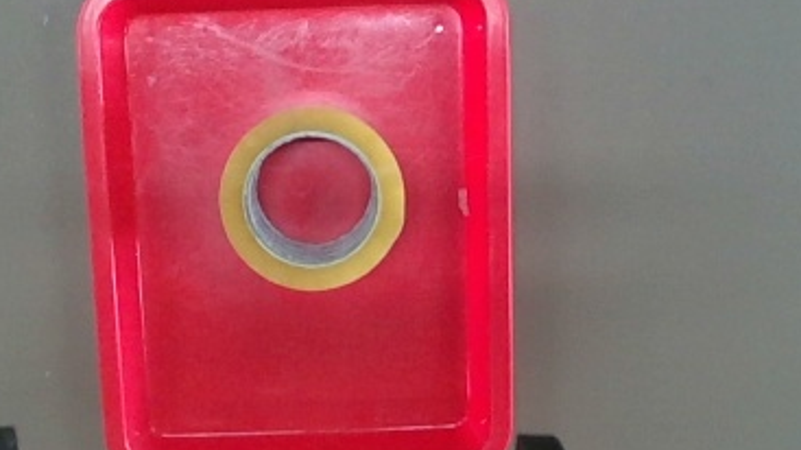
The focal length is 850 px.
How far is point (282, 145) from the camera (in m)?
0.557
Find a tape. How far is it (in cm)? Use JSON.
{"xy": [289, 263], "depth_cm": 51.5}
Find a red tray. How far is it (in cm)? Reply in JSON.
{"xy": [273, 357], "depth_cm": 57.2}
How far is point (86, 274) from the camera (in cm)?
56.6
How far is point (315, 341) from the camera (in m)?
0.571
